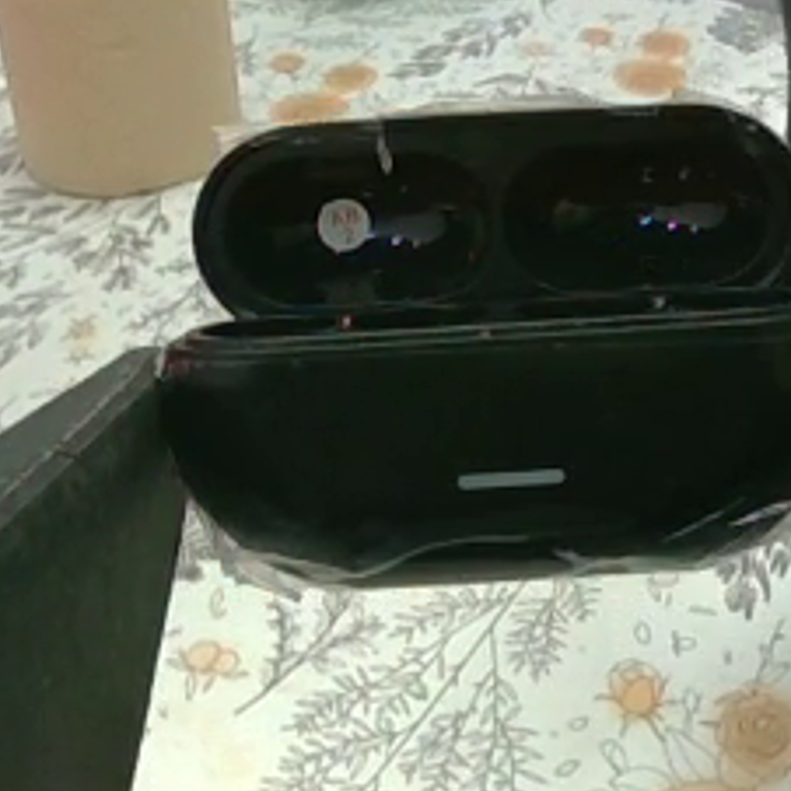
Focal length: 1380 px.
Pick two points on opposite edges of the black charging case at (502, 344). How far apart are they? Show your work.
Actual span ≈ 4.8 cm
Endpoints: (488, 114), (517, 575)
Span in the image = √((517 - 488)² + (575 - 114)²) = 462 px
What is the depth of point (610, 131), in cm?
14.9
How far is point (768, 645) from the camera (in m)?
0.43
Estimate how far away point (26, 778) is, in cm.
10.2
